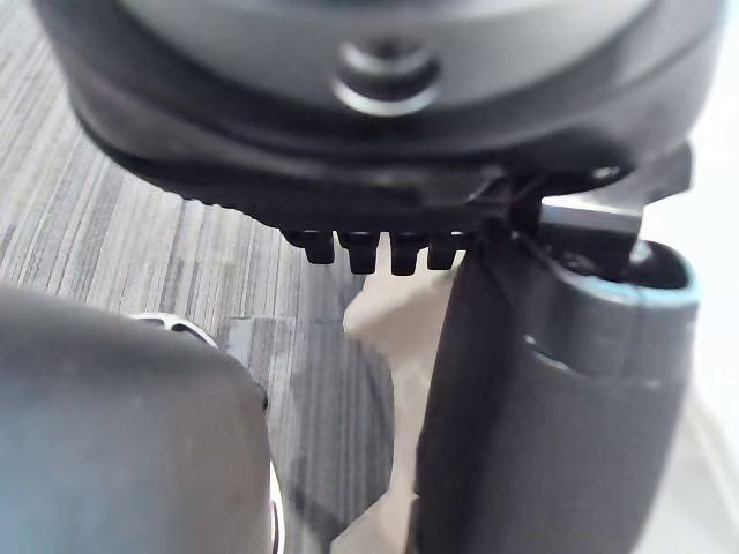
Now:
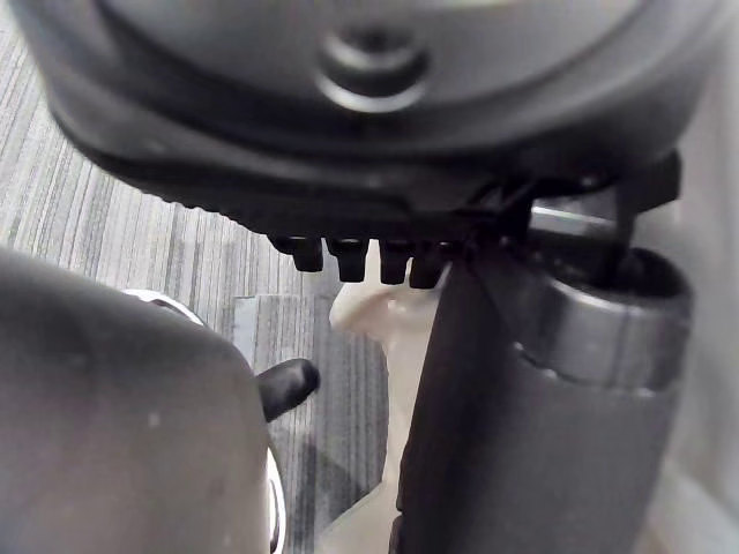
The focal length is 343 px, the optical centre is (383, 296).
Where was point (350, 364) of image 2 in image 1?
[342, 388]
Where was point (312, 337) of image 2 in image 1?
[305, 360]
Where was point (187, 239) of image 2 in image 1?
[187, 257]
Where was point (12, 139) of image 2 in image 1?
[15, 147]
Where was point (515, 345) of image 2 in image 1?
on the gripper
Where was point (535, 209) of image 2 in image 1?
moved
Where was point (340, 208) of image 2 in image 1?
on the gripper
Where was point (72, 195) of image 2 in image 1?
[72, 207]
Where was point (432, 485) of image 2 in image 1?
on the gripper
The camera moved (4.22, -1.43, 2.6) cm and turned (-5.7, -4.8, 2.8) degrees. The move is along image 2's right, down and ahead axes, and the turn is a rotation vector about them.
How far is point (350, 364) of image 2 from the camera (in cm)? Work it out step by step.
Match in image 1: (342, 388)
Lens distortion: small
Corrected for the turn = (342, 388) rotated by (5.7, 4.8, -2.8) degrees = (375, 353)
Disparity in x = 375 - 350 = 25 px
Pixels from centre = 375 - 383 = -8 px
Depth = (focal length * move right - pixels from centre * move ahead) / disparity = (343 * 4.22 - (-8) * 2.6) / 25 = (1447.46 - (-20.8)) / 25 = 1468.26 / 25 = 58.7 cm
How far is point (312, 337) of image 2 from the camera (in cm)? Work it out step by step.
Match in image 1: (305, 360)
Lens distortion: small
Corrected for the turn = (305, 360) rotated by (5.7, 4.8, -2.8) degrees = (338, 327)
Disparity in x = 338 - 312 = 26 px
Pixels from centre = 338 - 383 = -45 px
Depth = (focal length * move right - pixels from centre * move ahead) / disparity = (343 * 4.22 - (-45) * 2.6) / 26 = (1447.46 - (-117)) / 26 = 1564.46 / 26 = 60.2 cm
